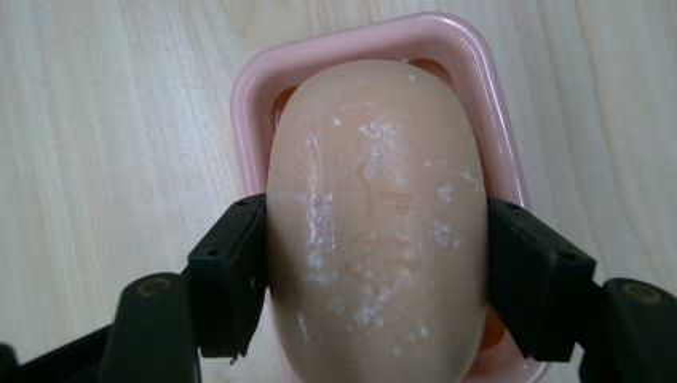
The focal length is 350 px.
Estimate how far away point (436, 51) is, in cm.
11.0
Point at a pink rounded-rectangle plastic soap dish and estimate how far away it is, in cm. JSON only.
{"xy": [422, 37], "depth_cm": 10.9}
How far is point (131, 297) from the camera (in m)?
0.060
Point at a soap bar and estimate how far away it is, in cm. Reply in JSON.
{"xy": [377, 214], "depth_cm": 6.9}
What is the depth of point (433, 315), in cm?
6.8
